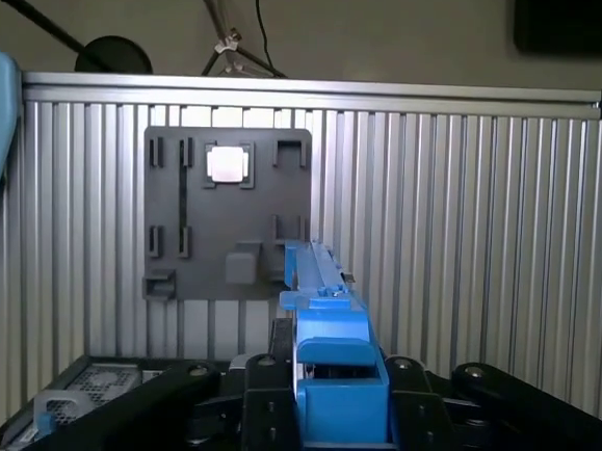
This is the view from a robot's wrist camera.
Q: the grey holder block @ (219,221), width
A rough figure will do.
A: The breadth of the grey holder block @ (219,221) is about 20 centimetres.
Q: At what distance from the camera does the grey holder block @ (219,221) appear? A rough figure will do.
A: The grey holder block @ (219,221) has a depth from the camera of 51 centimetres.
